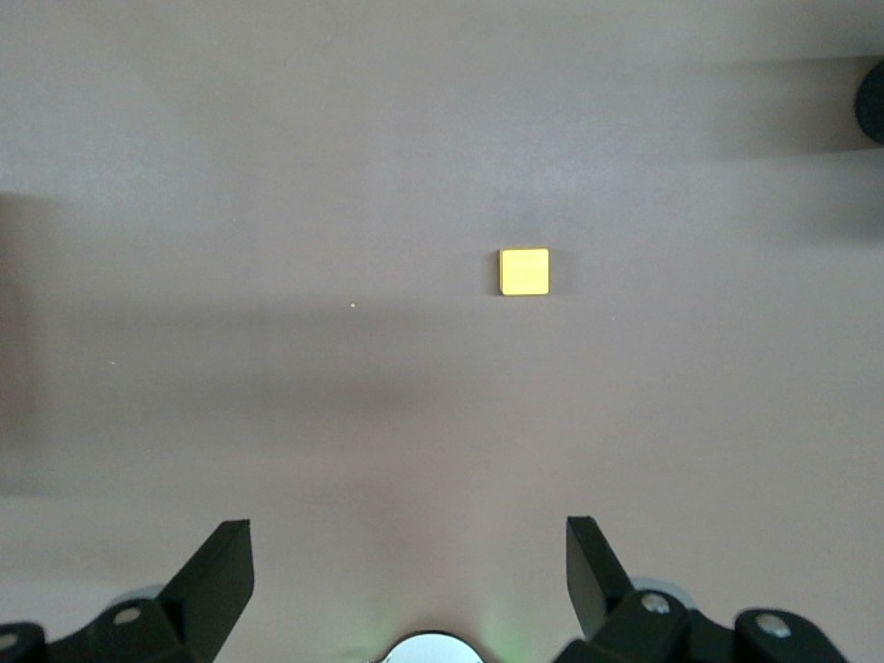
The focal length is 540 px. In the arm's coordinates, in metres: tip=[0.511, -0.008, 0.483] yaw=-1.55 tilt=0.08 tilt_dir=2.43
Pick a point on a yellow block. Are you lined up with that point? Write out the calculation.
Yellow block: pixel (522, 265)
Spot straight below the gripper: (454, 312)
Error right in the image: about 0.077 m
Error up in the image: about 0.056 m
Image right, in the arm's axes = (cos(yaw), sin(yaw)) = (cos(-1.55), sin(-1.55)) = (0.021, -1.000)
Image up, in the arm's axes = (-sin(yaw), cos(yaw)) = (1.000, 0.021)
Move = error right * image right + error up * image up = 0.077 * (0.021, -1.000) + 0.056 * (1.000, 0.021) = (0.058, -0.076) m
Target = tip + move = (0.511, -0.008) + (0.058, -0.076) = (0.569, -0.084) m
Distance to move = sqrt(0.058^2 + (-0.076)^2) = 0.096 m
Lined up (within 0.02 m)? 0.096 >= 0.02, so no
